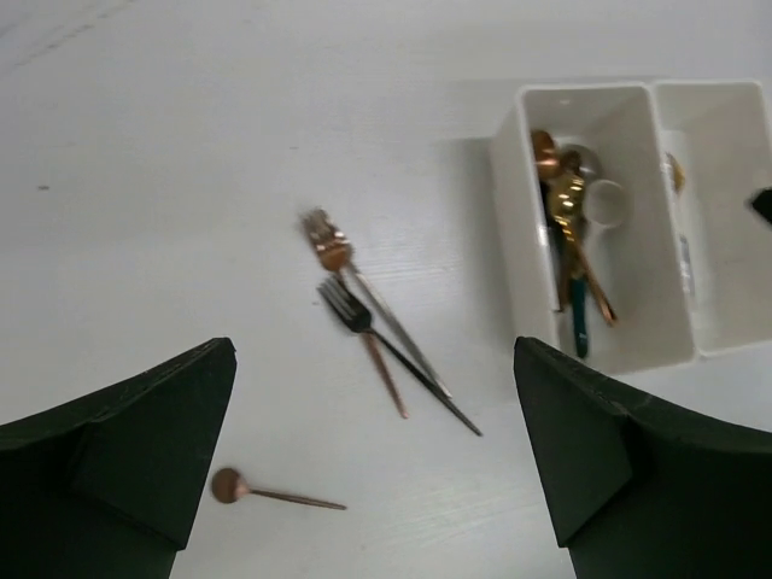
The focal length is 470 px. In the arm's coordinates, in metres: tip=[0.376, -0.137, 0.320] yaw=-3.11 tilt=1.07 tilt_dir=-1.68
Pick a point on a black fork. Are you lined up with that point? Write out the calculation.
Black fork: pixel (352, 313)
Going straight down, the gripper lands at: (304, 364)
Error right in the picture ≈ 0.042 m
Error up in the picture ≈ 0.047 m
Picture right, in the arm's axes = (cos(yaw), sin(yaw)) = (cos(-3.11), sin(-3.11)) = (-1.000, -0.032)
Picture up, in the arm's axes = (-sin(yaw), cos(yaw)) = (0.032, -1.000)
Move = error right × picture right + error up × picture up = 0.042 × (-1.000, -0.032) + 0.047 × (0.032, -1.000) = (-0.040, -0.048) m
Target = tip + move = (0.376, -0.137) + (-0.040, -0.048) = (0.336, -0.185) m
Distance to move = √((-0.040)² + (-0.048)²) = 0.062 m
Lined up (within 0.02 m)? 0.062 ≥ 0.02, so no
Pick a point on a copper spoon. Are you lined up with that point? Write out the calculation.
Copper spoon: pixel (229, 485)
Going straight down, the gripper lands at: (304, 364)
Error right in the picture ≈ -0.062 m
Error up in the picture ≈ -0.107 m
Picture right, in the arm's axes = (cos(yaw), sin(yaw)) = (cos(-3.11), sin(-3.11)) = (-1.000, -0.032)
Picture up, in the arm's axes = (-sin(yaw), cos(yaw)) = (0.032, -1.000)
Move = error right × picture right + error up × picture up = -0.062 × (-1.000, -0.032) + (-0.107) × (0.032, -1.000) = (0.059, 0.109) m
Target = tip + move = (0.376, -0.137) + (0.059, 0.109) = (0.435, -0.028) m
Distance to move = √(0.059² + 0.109²) = 0.124 m
Lined up (within 0.02 m)? 0.124 ≥ 0.02, so no
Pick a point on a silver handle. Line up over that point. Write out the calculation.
Silver handle: pixel (363, 280)
Going straight down, the gripper lands at: (304, 364)
Error right in the picture ≈ 0.055 m
Error up in the picture ≈ 0.080 m
Picture right, in the arm's axes = (cos(yaw), sin(yaw)) = (cos(-3.11), sin(-3.11)) = (-1.000, -0.032)
Picture up, in the arm's axes = (-sin(yaw), cos(yaw)) = (0.032, -1.000)
Move = error right × picture right + error up × picture up = 0.055 × (-1.000, -0.032) + 0.080 × (0.032, -1.000) = (-0.052, -0.082) m
Target = tip + move = (0.376, -0.137) + (-0.052, -0.082) = (0.324, -0.219) m
Distance to move = √((-0.052)² + (-0.082)²) = 0.097 m
Lined up already (within 0.02 m)? 0.097 ≥ 0.02, so no
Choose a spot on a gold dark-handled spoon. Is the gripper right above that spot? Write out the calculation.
Gold dark-handled spoon: pixel (563, 199)
Going straight down, the gripper lands at: (304, 364)
Error right in the picture ≈ 0.239 m
Error up in the picture ≈ 0.157 m
Picture right, in the arm's axes = (cos(yaw), sin(yaw)) = (cos(-3.11), sin(-3.11)) = (-1.000, -0.032)
Picture up, in the arm's axes = (-sin(yaw), cos(yaw)) = (0.032, -1.000)
Move = error right × picture right + error up × picture up = 0.239 × (-1.000, -0.032) + 0.157 × (0.032, -1.000) = (-0.234, -0.165) m
Target = tip + move = (0.376, -0.137) + (-0.234, -0.165) = (0.142, -0.302) m
Distance to move = √((-0.234)² + (-0.165)²) = 0.286 m
Lined up (within 0.02 m)? 0.286 ≥ 0.02, so no
